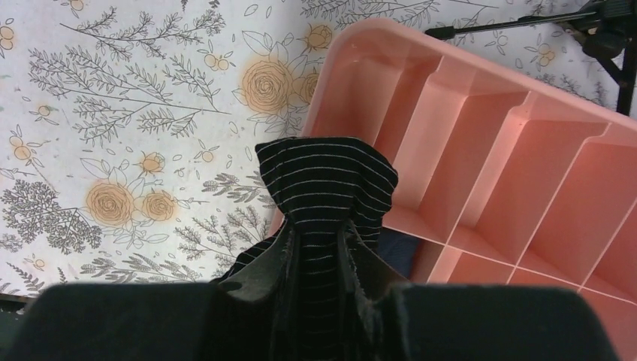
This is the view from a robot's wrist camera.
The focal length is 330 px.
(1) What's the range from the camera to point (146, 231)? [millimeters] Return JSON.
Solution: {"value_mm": 291}
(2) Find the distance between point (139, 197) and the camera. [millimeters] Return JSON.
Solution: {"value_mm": 282}
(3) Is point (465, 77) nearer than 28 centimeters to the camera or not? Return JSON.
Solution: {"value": true}
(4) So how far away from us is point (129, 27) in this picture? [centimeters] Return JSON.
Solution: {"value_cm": 25}
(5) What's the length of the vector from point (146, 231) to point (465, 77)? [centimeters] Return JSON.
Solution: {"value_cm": 29}
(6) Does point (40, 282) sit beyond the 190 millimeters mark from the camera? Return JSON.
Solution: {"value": true}
